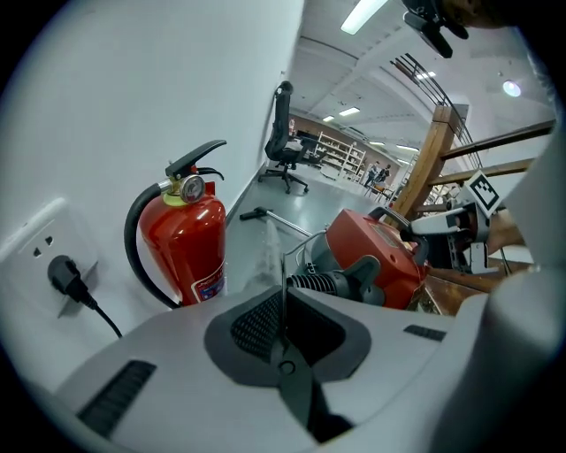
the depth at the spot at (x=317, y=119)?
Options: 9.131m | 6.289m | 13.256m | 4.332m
4.332m
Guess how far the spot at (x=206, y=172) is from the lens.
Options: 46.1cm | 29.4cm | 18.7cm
18.7cm
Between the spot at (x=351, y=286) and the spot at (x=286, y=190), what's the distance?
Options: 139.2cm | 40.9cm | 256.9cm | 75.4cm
139.2cm
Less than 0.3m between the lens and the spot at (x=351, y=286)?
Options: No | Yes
Yes
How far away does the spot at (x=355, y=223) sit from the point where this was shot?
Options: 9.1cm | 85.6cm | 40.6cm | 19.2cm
19.2cm
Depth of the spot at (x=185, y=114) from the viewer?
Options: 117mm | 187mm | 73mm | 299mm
187mm
